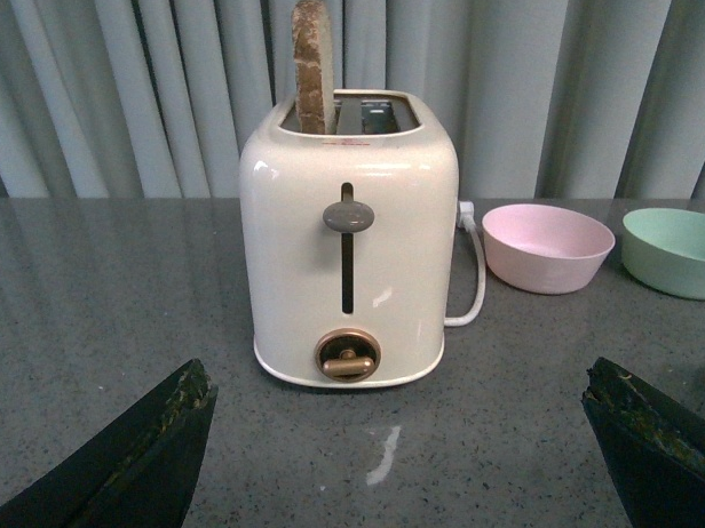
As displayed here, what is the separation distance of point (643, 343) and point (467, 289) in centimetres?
14.2

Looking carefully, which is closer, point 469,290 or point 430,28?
point 469,290

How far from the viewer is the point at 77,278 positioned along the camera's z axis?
0.441m

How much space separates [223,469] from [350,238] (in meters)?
0.148

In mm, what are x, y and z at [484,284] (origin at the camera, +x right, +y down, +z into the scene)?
(120, 18, 414)

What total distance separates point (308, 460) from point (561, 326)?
0.233 meters

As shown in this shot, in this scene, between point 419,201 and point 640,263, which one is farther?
point 640,263

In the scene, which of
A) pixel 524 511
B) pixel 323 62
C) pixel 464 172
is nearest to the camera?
pixel 524 511

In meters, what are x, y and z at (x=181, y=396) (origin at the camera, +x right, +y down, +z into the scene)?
(-0.031, 0.024, 0.082)

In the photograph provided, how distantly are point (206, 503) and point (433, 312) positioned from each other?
0.163m

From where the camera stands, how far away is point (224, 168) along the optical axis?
1.981 ft

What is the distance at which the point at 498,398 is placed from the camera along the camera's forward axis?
30.1cm

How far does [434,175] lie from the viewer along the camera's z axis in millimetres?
237

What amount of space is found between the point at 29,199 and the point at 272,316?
0.541 metres

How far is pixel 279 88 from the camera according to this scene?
55.4 cm

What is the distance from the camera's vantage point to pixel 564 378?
0.318 m

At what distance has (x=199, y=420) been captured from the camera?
0.296 ft

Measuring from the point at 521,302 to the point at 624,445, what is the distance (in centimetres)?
33.0

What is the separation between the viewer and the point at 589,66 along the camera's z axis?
1.792 ft

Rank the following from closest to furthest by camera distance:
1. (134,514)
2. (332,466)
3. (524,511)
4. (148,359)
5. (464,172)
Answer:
(134,514) → (524,511) → (332,466) → (148,359) → (464,172)

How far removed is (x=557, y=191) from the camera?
642 mm

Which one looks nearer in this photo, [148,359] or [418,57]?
[148,359]

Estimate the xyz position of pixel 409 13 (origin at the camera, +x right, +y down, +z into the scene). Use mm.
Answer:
(62, -275, 500)
